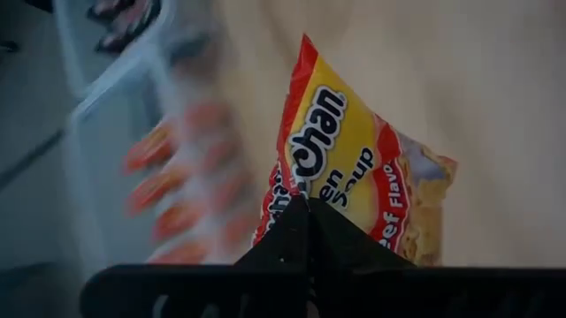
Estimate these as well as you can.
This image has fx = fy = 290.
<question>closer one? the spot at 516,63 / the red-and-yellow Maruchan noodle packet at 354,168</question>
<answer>The red-and-yellow Maruchan noodle packet at 354,168</answer>
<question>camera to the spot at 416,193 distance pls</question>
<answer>0.145 m</answer>
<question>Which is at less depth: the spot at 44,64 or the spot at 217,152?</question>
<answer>The spot at 217,152</answer>
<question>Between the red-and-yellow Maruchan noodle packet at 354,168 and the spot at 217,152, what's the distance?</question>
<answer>0.272 m</answer>
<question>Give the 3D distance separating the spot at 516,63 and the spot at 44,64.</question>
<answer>3.125 m</answer>
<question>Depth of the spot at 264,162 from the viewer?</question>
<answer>0.395 m</answer>
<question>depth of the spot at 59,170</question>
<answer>2.117 m</answer>
